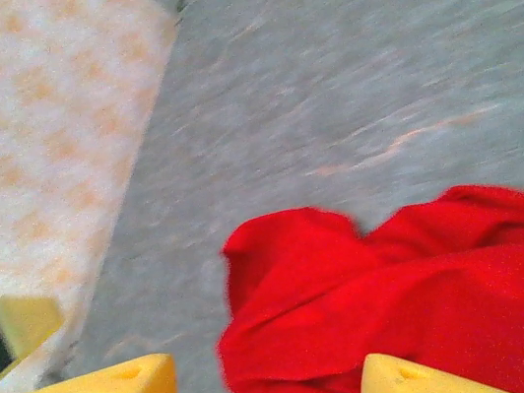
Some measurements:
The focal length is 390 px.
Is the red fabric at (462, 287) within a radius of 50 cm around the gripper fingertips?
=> yep
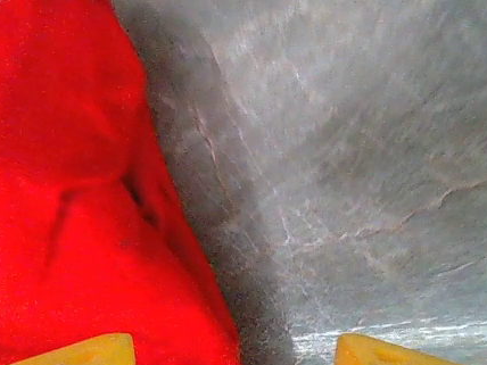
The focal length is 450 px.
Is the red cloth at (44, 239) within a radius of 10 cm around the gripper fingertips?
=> yep
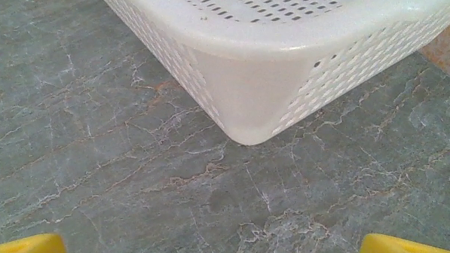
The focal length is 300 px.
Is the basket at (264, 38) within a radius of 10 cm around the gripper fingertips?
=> yep
